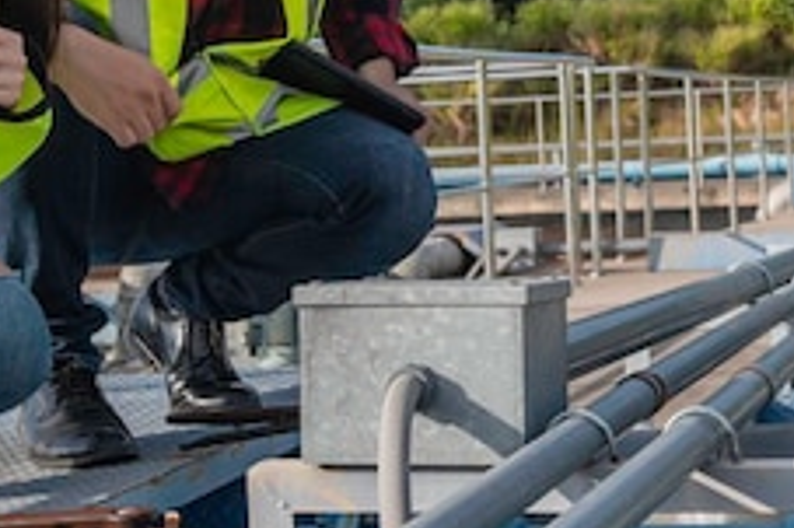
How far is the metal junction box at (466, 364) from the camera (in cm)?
193.5
